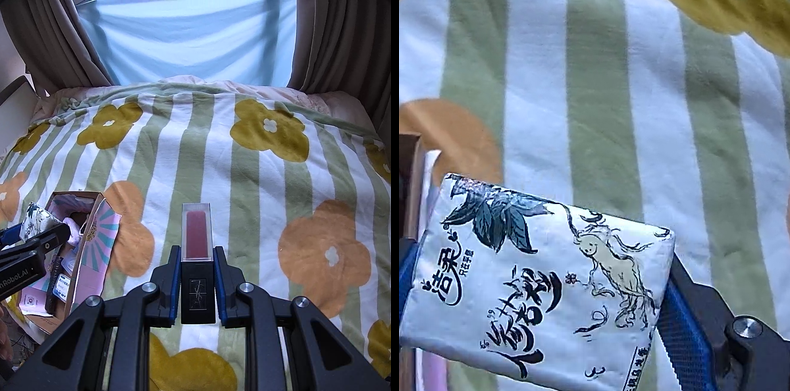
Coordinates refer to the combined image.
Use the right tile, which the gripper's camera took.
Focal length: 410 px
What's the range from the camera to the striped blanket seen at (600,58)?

Approximately 43.3 cm.

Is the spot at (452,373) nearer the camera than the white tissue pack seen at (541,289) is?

Nope.

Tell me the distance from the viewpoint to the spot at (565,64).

Approximately 42.7 cm.

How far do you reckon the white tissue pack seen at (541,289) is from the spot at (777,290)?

Approximately 39.8 cm.

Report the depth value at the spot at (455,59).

Approximately 40.1 cm.

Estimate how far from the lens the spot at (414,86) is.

Approximately 37.9 cm.

